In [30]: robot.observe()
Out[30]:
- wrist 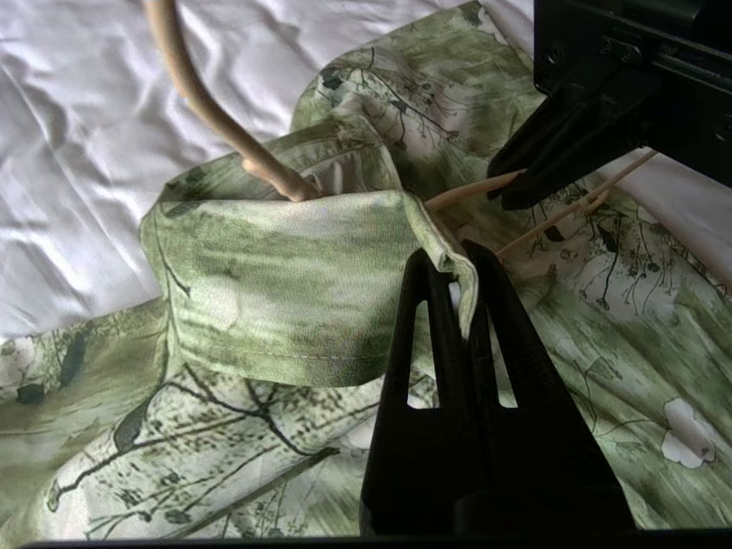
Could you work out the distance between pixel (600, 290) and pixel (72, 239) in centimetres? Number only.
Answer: 37.8
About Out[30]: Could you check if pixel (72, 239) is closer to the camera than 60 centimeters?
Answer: yes
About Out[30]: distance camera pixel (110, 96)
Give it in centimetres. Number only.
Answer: 40.1
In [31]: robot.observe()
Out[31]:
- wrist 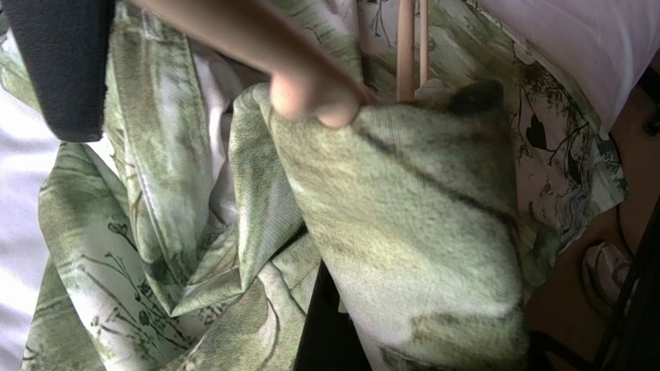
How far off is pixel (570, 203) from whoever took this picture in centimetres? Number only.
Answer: 30.5
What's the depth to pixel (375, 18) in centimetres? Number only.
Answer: 28.5
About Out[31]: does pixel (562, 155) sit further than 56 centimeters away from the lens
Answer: no
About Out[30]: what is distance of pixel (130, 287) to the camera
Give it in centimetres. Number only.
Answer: 34.8
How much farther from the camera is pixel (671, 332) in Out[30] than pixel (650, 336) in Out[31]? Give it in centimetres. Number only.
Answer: 9.2
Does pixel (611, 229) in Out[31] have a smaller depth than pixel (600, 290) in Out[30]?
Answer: no
